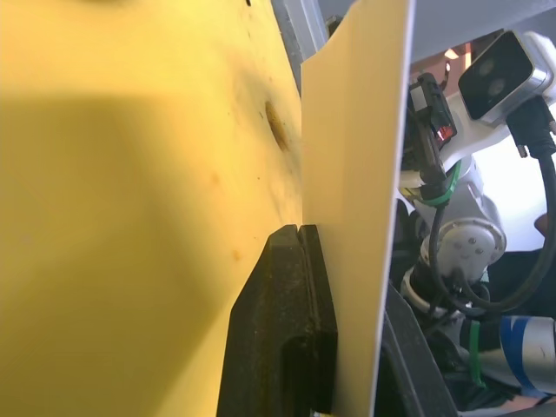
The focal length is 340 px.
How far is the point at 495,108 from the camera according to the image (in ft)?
0.659

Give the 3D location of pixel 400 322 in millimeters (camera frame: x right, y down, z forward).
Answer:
(23, 21, 64)

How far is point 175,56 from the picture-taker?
0.157 m

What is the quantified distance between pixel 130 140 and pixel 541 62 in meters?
0.217

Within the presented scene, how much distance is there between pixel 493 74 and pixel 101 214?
22.6cm

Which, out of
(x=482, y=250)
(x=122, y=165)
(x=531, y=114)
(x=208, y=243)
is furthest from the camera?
(x=482, y=250)

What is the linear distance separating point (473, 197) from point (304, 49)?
26.9cm

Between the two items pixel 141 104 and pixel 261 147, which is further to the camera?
pixel 261 147

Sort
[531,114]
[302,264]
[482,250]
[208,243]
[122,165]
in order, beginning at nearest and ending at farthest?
1. [302,264]
2. [122,165]
3. [208,243]
4. [531,114]
5. [482,250]

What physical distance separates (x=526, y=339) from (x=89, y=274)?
36.0 cm

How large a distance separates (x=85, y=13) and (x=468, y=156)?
25.8 cm

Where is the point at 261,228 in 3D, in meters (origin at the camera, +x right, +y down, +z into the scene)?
(-0.010, 0.011, 0.198)

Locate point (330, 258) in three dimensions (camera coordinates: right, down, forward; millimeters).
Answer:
(10, 10, 65)

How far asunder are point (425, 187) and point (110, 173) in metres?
0.218

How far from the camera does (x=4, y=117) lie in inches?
2.93

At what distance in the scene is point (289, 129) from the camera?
0.334m

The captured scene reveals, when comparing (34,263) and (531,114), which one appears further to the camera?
(531,114)

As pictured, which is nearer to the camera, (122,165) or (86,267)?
(86,267)

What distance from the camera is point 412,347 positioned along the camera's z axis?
0.060 m

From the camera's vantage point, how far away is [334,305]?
2.42 inches

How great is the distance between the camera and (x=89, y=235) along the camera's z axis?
0.287 ft

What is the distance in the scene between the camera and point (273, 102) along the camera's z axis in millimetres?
300

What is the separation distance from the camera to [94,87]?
103 millimetres
